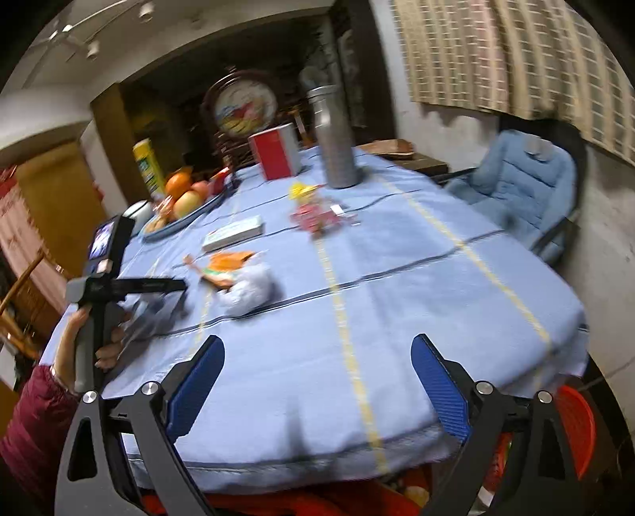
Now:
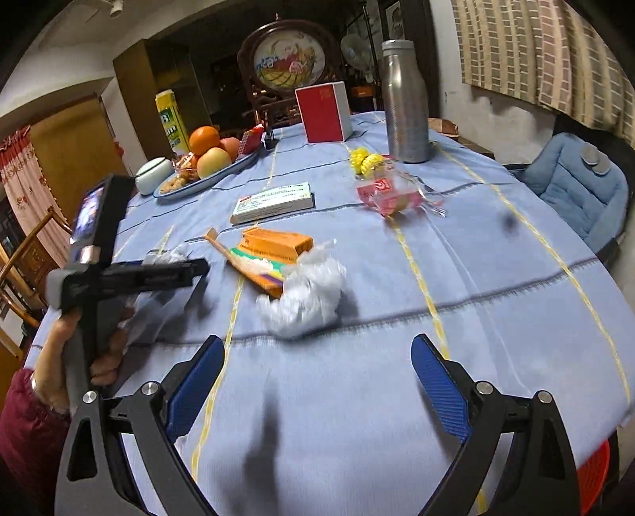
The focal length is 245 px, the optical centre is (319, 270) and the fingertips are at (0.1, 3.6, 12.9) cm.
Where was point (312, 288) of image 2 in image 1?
[249, 281]
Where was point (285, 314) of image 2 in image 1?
[233, 299]
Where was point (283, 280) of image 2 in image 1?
[234, 280]
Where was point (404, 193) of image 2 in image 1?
[319, 213]
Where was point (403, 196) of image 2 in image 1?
[319, 216]
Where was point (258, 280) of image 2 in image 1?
[221, 285]
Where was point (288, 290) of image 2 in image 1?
[235, 284]
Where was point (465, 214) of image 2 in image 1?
[376, 221]
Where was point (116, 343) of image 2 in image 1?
[116, 335]
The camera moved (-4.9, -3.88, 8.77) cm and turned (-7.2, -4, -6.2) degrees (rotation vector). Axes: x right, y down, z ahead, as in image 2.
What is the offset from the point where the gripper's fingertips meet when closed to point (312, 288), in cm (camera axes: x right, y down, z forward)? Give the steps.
In image 1: (249, 281)
Lens distortion: small
Corrected for the turn = (249, 281) rotated by (7.2, 4, 6.2) degrees = (268, 244)
Shift in x = 268 - 312 = -44 px
Pixels from centre = 268 - 319 = -51 px
Depth = (focal length × move right - pixels from centre × move ahead) / shift = (245 × (-4.9) - (-51) × 8.77) / (-44) = (-1200.5 - (-447.27)) / (-44) = -753.23 / (-44) = 17.1 cm
Right of the camera = (x - centre x) × depth / focal length = (312 - 319) × 17.1 / 245 = -0.5 cm
Down from the camera = (y - centre y) × depth / focal length = (288 - 270) × 17.1 / 245 = 1.3 cm
From the fingertips = (right, down, depth) - fingertips = (-0.5, 1.3, 17.1) - (0.1, 3.6, 12.9) = (-0.6, -2.3, 4.2) cm
Between the fingers? no
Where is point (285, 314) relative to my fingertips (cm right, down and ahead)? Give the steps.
In image 1: (233, 299)
Lens distortion: small
Corrected for the turn = (233, 299) rotated by (7.2, 4, 6.2) degrees = (251, 260)
Shift in y = 260 - 314 = -54 px
Pixels from centre = 260 - 270 = -10 px
Depth = (focal length × move down - pixels from centre × move ahead) / shift = (245 × (-3.88) - (-10) × 8.77) / (-54) = (-950.6 - (-87.7)) / (-54) = -862.9 / (-54) = 16.0 cm
Right of the camera = (x - centre x) × depth / focal length = (285 - 319) × 16.0 / 245 = -2.2 cm
Down from the camera = (y - centre y) × depth / focal length = (314 - 270) × 16.0 / 245 = 2.9 cm
From the fingertips = (right, down, depth) - fingertips = (-2.2, 2.9, 16.0) - (0.1, 3.6, 12.9) = (-2.3, -0.7, 3.1) cm
Between the fingers? no
